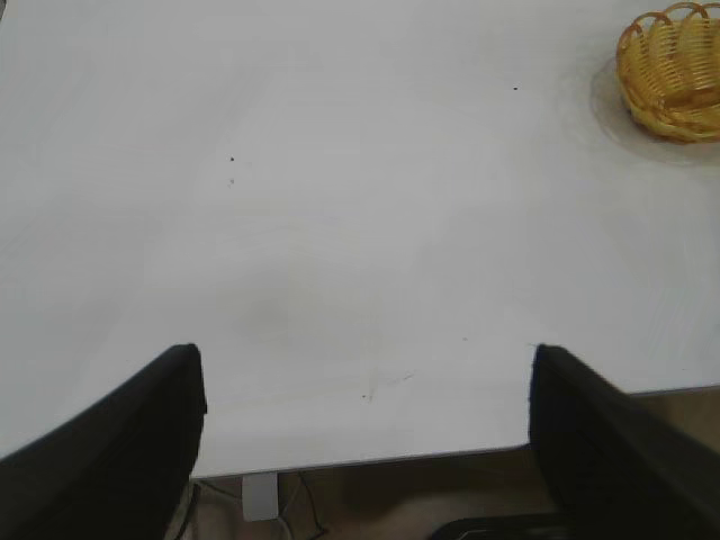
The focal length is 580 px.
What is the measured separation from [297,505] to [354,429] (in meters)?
0.749

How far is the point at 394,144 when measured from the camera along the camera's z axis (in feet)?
1.451

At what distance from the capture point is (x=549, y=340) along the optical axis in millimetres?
370

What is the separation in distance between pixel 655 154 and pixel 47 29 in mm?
506

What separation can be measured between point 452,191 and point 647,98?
15.8cm

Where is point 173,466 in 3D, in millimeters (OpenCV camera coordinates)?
(-34, 37, 103)

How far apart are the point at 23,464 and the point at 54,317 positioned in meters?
0.344

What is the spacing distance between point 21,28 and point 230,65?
0.616ft

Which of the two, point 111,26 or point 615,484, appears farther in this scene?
point 111,26

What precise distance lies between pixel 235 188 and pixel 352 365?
0.520 feet

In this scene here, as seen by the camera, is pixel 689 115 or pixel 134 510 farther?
pixel 689 115

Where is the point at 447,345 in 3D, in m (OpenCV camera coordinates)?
(0.050, 0.057, 0.367)

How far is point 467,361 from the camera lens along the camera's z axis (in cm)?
36.2

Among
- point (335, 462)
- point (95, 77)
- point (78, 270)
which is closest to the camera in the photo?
point (335, 462)

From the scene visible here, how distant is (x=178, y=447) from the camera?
105 millimetres

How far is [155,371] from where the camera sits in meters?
0.103

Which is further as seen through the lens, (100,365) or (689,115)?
(689,115)

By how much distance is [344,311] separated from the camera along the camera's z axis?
0.379 meters

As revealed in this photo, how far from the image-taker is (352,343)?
0.368 m

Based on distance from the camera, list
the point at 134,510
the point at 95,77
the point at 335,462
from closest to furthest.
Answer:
the point at 134,510
the point at 335,462
the point at 95,77

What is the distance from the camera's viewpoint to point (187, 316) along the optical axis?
1.239 ft

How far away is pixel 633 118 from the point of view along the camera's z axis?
0.446m

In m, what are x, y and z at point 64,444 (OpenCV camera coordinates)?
(-0.041, 0.026, 0.079)
